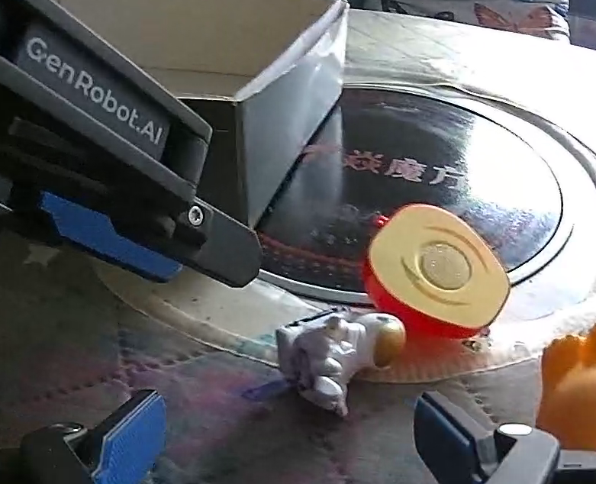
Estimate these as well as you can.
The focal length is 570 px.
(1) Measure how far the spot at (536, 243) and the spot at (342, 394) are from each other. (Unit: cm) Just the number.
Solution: 14.6
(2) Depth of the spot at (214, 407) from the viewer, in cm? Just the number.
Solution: 18.6
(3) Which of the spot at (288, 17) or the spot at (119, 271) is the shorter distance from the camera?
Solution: spot at (119, 271)
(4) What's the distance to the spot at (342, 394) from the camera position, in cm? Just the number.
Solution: 17.4
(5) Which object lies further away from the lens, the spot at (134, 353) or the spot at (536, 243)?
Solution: spot at (536, 243)
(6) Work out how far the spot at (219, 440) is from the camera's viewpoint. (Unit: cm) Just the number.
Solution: 17.5
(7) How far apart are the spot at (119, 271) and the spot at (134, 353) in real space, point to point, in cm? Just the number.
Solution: 5.0
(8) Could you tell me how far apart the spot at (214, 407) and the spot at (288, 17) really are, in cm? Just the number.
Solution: 28.1
